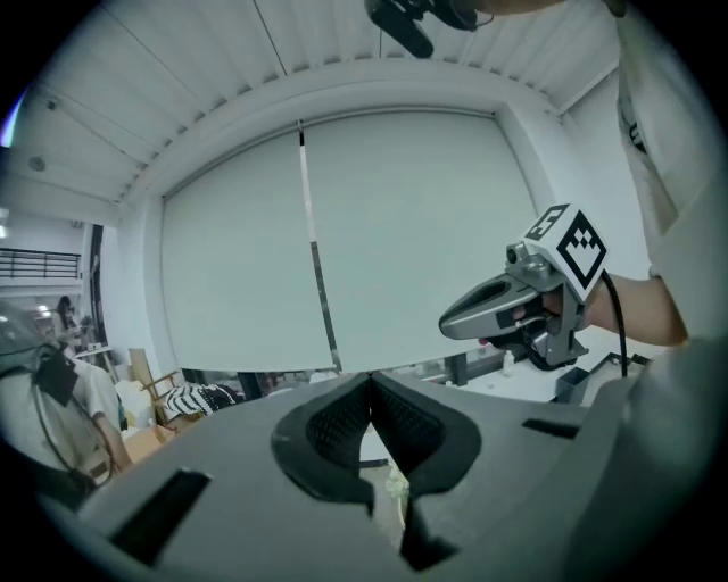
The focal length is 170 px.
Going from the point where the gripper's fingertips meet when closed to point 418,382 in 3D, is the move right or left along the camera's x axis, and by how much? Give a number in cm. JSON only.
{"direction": "right", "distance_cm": 2.2}

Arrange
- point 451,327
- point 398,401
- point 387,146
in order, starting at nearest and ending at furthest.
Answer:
point 398,401, point 451,327, point 387,146

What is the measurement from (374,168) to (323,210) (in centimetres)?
46.2

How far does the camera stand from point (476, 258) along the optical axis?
40.69 inches

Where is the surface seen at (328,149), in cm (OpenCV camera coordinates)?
(-27.9, -103.8, 104.3)

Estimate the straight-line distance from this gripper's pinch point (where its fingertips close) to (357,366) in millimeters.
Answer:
1069

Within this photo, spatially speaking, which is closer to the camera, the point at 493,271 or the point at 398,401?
the point at 398,401

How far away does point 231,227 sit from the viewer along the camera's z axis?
1.08m

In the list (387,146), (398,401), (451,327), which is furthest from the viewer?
(387,146)

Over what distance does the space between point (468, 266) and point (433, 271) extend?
0.812 feet

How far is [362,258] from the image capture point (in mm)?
1059

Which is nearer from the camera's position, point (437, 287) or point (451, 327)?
point (451, 327)

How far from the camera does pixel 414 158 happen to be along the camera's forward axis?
1.03 meters

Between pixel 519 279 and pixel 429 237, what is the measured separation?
3.196ft

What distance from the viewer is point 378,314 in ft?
3.49

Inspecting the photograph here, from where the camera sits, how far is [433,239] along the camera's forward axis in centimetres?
104.1

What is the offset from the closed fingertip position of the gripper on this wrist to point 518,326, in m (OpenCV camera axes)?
(0.135, -0.019, 0.018)

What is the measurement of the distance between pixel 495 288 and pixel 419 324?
0.92 metres

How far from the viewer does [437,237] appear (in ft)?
3.41

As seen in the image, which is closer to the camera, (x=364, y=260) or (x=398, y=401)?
(x=398, y=401)

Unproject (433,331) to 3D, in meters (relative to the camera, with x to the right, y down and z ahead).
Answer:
(0.439, 0.269, 1.051)

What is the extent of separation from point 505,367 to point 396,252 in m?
1.18

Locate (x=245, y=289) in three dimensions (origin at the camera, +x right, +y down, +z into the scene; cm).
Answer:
(-86.3, -0.4, 108.0)

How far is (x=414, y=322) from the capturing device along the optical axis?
3.463 ft

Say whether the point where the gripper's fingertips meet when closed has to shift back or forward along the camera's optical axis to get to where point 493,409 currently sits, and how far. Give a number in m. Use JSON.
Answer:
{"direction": "back", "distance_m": 0.061}

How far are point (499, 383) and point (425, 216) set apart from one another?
129.5 cm

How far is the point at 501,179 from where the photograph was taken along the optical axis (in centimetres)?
100.9
